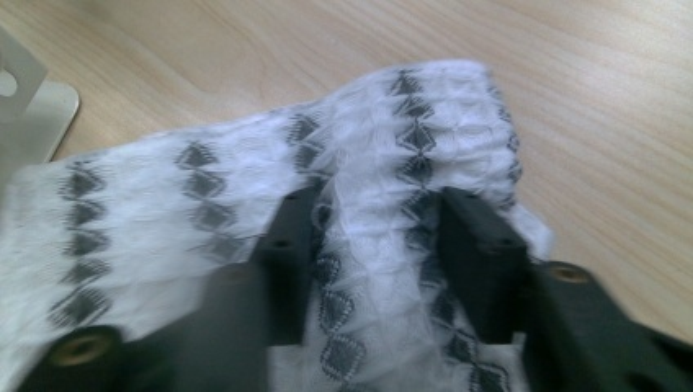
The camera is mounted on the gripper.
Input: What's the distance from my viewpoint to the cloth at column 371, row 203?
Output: 0.090 meters
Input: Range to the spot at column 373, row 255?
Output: 0.086 meters
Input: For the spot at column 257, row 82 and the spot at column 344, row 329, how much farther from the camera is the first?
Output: 0.052 meters
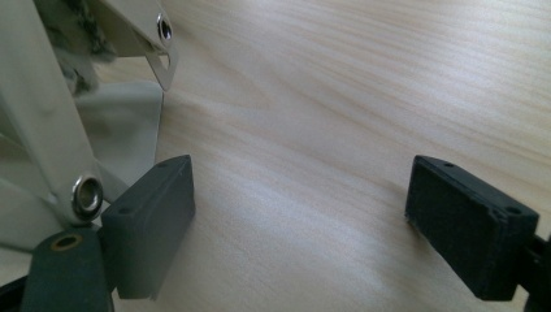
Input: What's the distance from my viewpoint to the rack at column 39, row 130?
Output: 0.050 meters
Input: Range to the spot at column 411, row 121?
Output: 0.127 meters
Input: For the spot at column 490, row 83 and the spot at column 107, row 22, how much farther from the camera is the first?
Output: 0.045 meters
